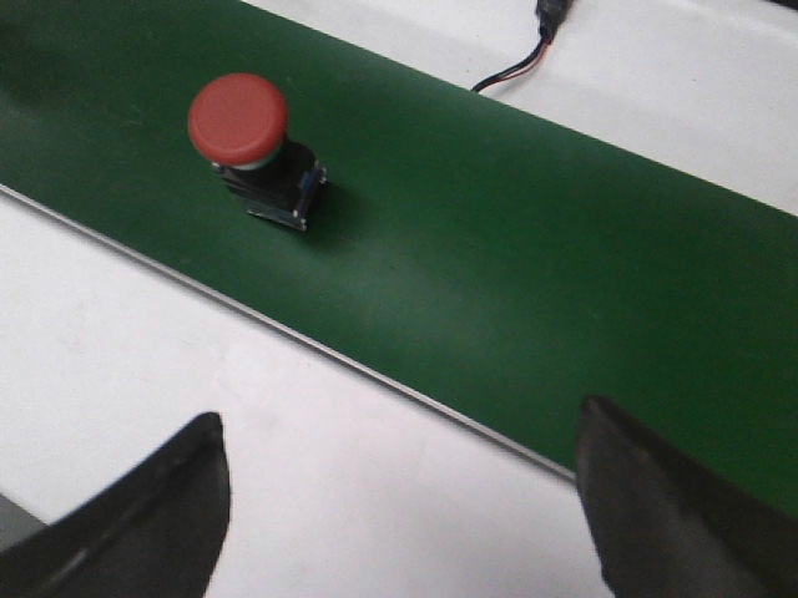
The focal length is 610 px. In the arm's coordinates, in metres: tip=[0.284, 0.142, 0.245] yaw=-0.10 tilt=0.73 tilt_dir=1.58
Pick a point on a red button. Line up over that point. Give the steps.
Red button: pixel (240, 111)
Spot straight below the gripper: (448, 493)
Error right in the image ≈ -0.060 m
Error up in the image ≈ 0.124 m
Image right, in the arm's axes = (cos(yaw), sin(yaw)) = (cos(-0.10), sin(-0.10)) = (0.995, -0.100)
Image up, in the arm's axes = (-sin(yaw), cos(yaw)) = (0.100, 0.995)
Move = error right × image right + error up × image up = -0.060 × (0.995, -0.100) + 0.124 × (0.100, 0.995) = (-0.047, 0.129) m
Target = tip + move = (0.284, 0.142) + (-0.047, 0.129) = (0.237, 0.271) m
Distance to move = √((-0.047)² + 0.129²) = 0.137 m
Lined up already (within 0.02 m)? 0.137 ≥ 0.02, so no
